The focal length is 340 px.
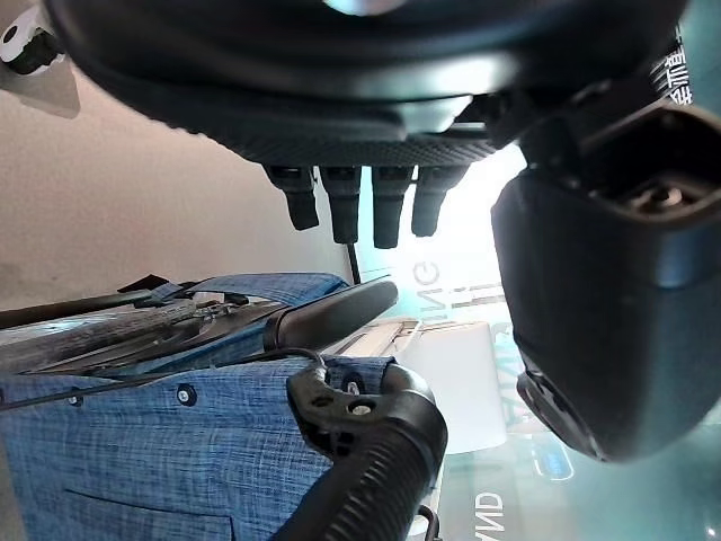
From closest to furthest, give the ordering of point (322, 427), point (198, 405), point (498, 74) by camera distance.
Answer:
point (498, 74)
point (322, 427)
point (198, 405)

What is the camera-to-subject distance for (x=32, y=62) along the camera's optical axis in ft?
1.85

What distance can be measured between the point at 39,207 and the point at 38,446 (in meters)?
0.61

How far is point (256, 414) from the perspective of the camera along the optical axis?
0.619 ft

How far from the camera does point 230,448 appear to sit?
19.7 centimetres

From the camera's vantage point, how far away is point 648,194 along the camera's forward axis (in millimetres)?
50

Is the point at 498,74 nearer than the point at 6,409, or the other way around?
the point at 498,74

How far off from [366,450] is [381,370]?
70mm

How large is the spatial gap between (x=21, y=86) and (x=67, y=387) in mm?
705

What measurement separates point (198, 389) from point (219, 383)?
1.7 centimetres

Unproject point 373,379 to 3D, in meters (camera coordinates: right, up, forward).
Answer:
(-0.002, -0.048, 0.166)

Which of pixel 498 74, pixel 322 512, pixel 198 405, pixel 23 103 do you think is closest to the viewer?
pixel 498 74

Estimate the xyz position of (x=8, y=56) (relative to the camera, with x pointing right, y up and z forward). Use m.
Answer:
(-0.600, 0.363, 0.537)

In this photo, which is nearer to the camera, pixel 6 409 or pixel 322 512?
pixel 322 512

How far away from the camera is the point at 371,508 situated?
80mm

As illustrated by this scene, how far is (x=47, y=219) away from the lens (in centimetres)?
65.9

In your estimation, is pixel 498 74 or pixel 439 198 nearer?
pixel 498 74

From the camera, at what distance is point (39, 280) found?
2.079ft

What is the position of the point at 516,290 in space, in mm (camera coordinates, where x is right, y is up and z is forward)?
(29, -2, 70)

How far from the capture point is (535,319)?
69 mm

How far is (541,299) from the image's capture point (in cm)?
6.5

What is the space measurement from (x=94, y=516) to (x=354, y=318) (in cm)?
24.3
